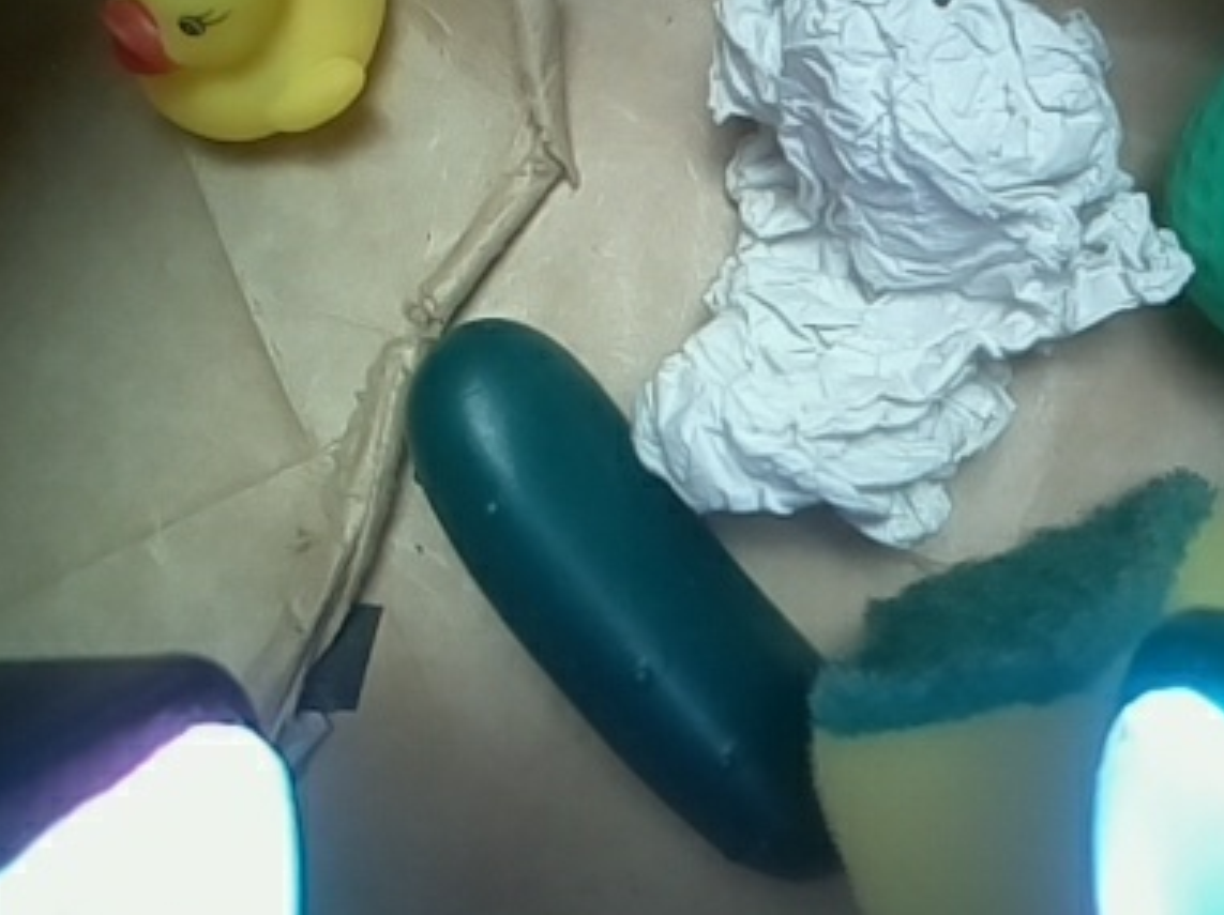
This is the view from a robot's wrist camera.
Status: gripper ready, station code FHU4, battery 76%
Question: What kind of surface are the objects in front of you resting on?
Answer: Creased brown paper

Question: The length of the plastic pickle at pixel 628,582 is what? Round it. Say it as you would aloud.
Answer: Seven centimetres

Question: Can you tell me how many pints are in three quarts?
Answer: Six pints

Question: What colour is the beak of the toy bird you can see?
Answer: Red

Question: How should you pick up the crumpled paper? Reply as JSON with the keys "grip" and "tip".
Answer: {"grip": "gentle pinch", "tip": "Close slowly on a raised fold so the paper doesn't tear or flatten."}

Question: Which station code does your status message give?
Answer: FHU4

